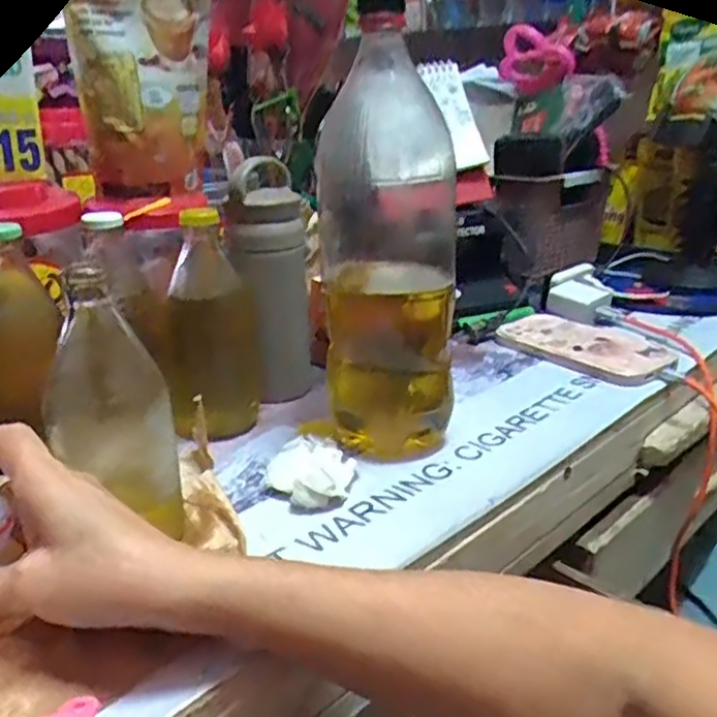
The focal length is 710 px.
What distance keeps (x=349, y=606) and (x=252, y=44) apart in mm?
634

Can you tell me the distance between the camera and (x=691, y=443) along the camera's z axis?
626 millimetres

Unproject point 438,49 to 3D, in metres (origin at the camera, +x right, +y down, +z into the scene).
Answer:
(0.138, -0.532, 1.215)

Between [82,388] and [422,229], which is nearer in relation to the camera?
[82,388]

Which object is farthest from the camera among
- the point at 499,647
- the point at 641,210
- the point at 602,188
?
the point at 641,210

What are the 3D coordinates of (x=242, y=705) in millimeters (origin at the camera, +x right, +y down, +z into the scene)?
(-56, 168, 342)

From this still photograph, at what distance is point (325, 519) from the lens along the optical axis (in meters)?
0.452

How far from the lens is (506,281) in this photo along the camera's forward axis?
808 mm

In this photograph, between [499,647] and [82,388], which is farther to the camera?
[82,388]

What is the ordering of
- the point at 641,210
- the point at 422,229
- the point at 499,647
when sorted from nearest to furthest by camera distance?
the point at 499,647
the point at 422,229
the point at 641,210

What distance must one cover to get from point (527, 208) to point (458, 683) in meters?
0.697

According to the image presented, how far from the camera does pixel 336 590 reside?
325 millimetres

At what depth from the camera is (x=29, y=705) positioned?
30.9 centimetres

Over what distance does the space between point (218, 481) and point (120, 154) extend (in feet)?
0.923

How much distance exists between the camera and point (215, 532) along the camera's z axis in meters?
0.430

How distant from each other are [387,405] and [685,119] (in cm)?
60.5

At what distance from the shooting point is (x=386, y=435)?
52.6cm

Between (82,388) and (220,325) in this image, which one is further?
(220,325)

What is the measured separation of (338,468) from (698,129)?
687mm

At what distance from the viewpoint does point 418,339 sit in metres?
0.486

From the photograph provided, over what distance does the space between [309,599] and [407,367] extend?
216mm

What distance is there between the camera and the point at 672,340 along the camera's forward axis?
2.327 ft

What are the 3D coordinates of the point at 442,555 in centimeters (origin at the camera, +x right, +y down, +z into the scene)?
(5.2, 12.1, 43.3)
